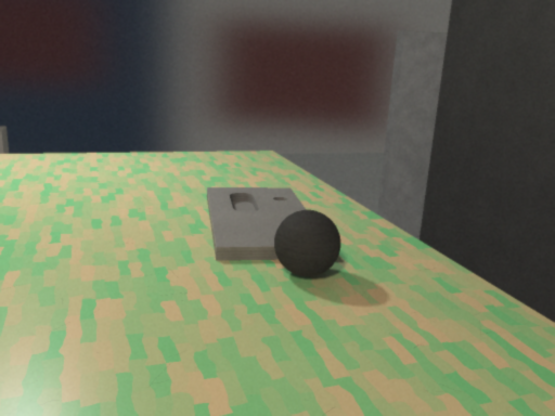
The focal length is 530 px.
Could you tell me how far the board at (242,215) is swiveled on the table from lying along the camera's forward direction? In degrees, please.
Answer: 10 deg
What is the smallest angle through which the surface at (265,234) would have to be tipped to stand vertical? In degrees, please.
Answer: 90 deg
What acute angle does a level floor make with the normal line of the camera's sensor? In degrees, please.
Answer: 17 deg
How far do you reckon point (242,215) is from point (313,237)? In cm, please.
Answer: 15.9 centimeters
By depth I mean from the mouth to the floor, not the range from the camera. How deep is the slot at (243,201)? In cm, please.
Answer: 1.1 centimeters
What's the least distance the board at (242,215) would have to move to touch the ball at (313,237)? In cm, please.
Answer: 0.8 centimeters
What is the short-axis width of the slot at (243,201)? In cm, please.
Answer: 2.9 centimeters
